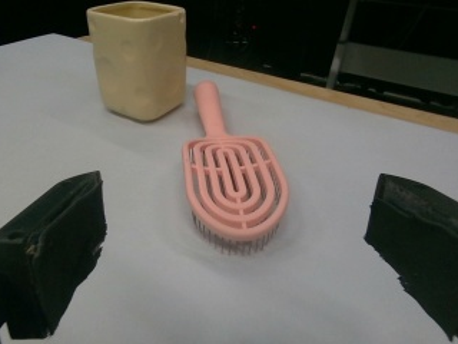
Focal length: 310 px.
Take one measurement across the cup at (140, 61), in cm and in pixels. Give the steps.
Real size ≈ 9.7 cm
Edge pixels: (95, 61), (185, 61)
Apparent size = 185 - 95 = 90 px
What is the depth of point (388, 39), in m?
1.432
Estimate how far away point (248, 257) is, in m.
0.214
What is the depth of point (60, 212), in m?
0.070
